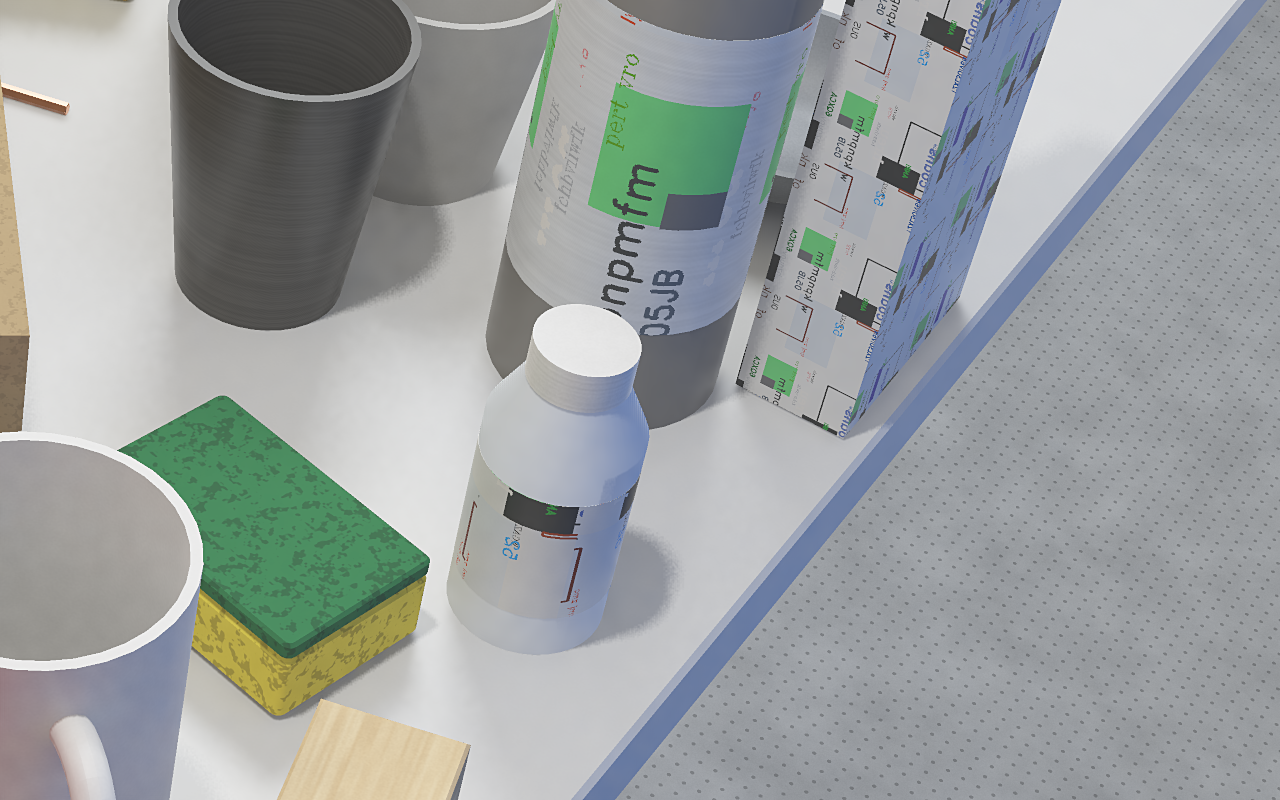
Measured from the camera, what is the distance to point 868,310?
0.940 m

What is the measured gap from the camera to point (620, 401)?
829 mm

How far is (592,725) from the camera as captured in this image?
2.818 feet

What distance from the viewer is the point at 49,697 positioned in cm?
69.5

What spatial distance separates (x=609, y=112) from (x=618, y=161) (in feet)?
0.052

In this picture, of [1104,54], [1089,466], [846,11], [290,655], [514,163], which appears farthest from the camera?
[1089,466]

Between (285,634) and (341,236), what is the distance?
16.4 centimetres

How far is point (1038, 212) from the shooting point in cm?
108.6

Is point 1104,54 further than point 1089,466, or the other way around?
point 1089,466

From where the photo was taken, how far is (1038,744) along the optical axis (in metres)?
1.976

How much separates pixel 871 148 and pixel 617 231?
8.0 centimetres

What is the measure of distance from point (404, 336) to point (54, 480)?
0.754 feet

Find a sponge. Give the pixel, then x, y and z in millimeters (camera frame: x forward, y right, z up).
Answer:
[282, 557], at (842, -99, -43)

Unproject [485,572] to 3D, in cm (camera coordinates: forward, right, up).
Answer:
(86.1, -4.4, -4.9)

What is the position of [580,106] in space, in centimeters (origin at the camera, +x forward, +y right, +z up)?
(88.6, -1.7, 8.5)

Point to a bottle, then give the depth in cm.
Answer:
(551, 486), 83.2 cm

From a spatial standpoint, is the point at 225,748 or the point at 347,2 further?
the point at 347,2

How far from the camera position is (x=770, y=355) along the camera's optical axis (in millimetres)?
968

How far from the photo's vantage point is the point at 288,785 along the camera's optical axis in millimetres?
767
